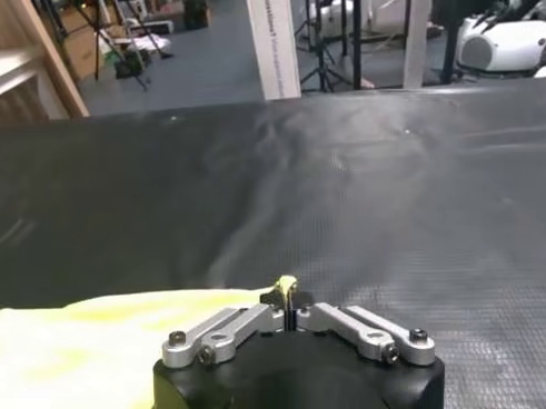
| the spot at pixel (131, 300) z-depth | 0.234 meters |
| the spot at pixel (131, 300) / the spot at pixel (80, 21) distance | 4.012 meters |
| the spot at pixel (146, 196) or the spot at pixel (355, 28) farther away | the spot at pixel (355, 28) |
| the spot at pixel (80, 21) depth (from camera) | 3.400 meters |
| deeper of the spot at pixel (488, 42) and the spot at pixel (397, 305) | the spot at pixel (488, 42) |
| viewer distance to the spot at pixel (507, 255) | 0.239 meters |
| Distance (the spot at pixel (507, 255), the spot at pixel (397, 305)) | 0.084 meters |
